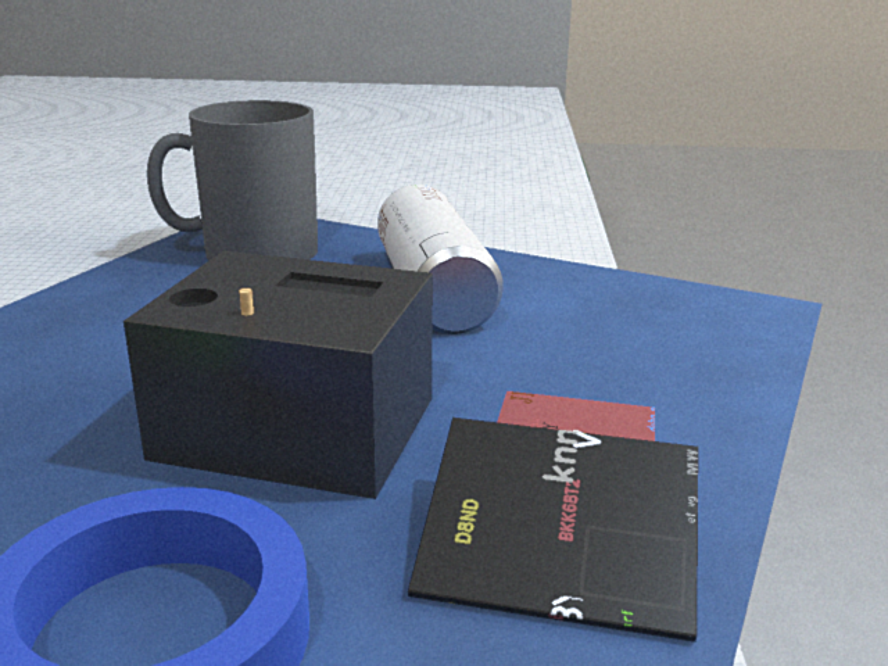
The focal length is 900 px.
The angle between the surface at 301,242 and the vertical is 1 degree.
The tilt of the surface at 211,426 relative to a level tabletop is 90 degrees.
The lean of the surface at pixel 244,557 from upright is 0 degrees.
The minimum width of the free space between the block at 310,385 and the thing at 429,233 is 6 cm.
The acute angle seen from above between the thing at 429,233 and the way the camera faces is 13 degrees.
